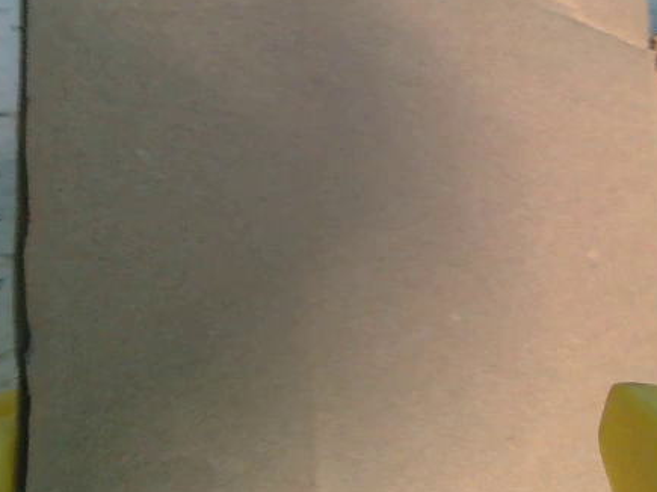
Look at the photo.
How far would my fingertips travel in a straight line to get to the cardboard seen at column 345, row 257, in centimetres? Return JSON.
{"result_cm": 7.7}
